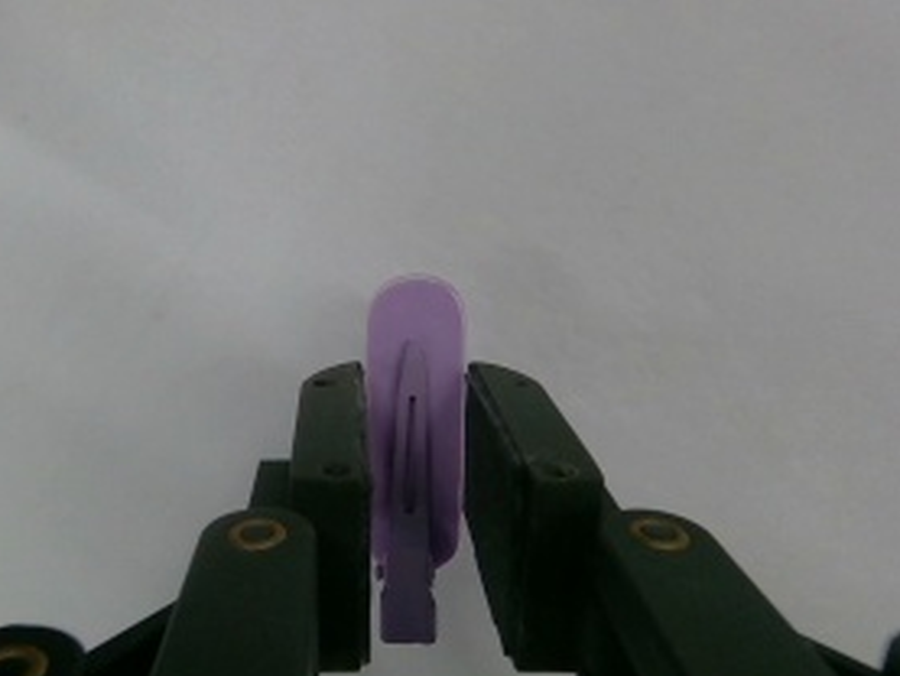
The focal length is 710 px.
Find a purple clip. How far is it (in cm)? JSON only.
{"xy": [414, 346], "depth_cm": 9.1}
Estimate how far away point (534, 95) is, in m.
0.132
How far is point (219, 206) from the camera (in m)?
0.138
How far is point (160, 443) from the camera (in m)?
0.139
